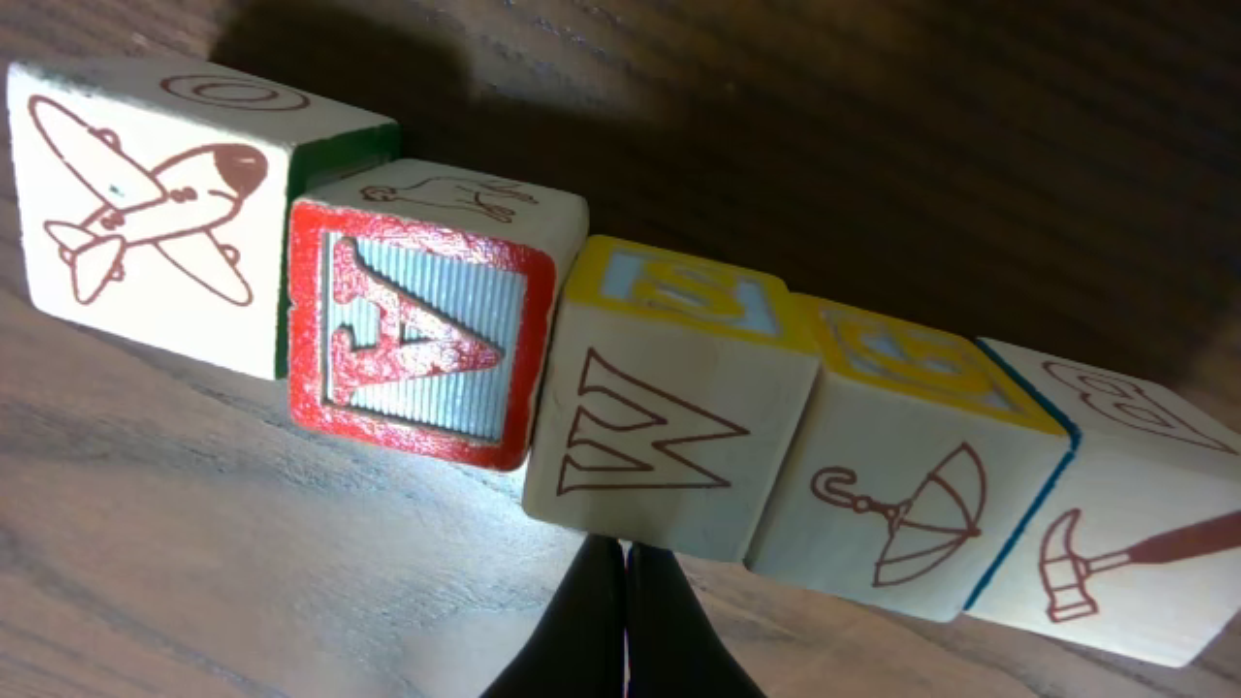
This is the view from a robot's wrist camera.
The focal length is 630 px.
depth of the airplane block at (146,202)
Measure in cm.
6.4cm

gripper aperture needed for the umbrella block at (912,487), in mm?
30mm

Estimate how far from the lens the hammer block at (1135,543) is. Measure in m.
0.075m

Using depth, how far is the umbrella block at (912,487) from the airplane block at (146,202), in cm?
8.9cm

